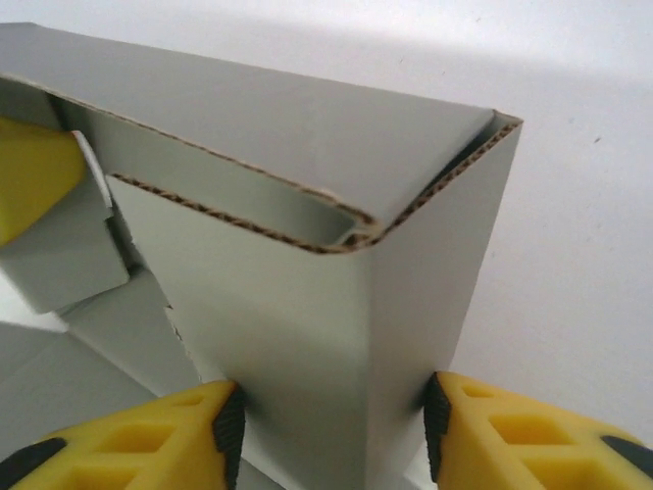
If I want the jaws centered on the cardboard box at [361, 237] vertically in the wrist view, how far up or down do I go? Answer: Up: 0.052 m
The cardboard box at [361, 237] sideways from the fingers: how far? Answer: Right: 0.003 m
Give the depth of the cardboard box at [361, 237] relative to the camera. Answer: 0.049 m
